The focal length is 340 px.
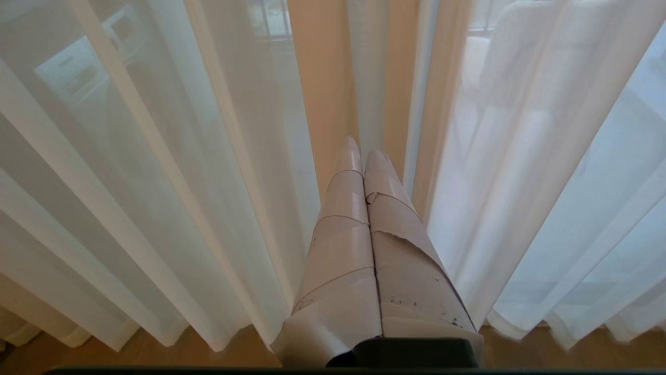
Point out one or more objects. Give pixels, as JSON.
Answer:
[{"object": "tan strip", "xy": [323, 88]}, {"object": "curtains", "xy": [181, 182]}]

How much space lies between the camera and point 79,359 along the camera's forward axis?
1150mm

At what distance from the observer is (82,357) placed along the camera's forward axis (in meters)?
1.155

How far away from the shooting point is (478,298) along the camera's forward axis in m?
0.868

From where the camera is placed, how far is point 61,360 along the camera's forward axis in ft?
3.779

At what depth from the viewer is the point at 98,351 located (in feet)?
3.831
